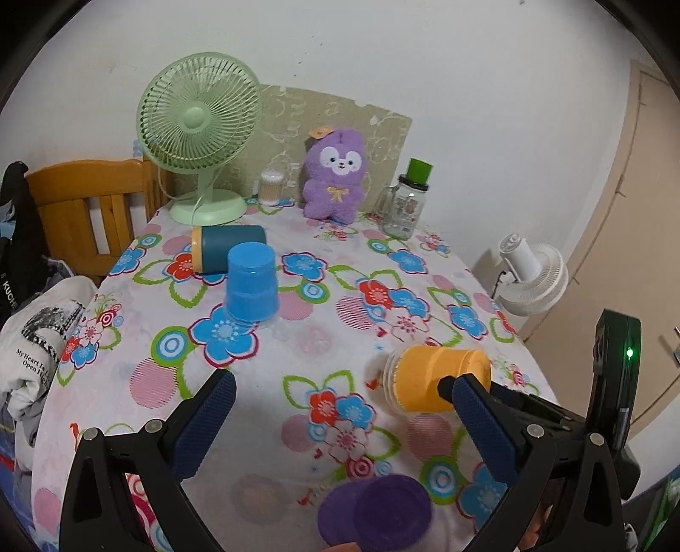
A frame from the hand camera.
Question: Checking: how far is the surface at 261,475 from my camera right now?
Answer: around 6.8 inches

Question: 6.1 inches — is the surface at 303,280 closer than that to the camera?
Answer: no

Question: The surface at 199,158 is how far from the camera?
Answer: around 13.4 inches

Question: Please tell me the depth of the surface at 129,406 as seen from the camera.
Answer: around 6.8 inches

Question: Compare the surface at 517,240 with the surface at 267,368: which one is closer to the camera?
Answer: the surface at 267,368

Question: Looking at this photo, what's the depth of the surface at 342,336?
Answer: around 12.6 inches

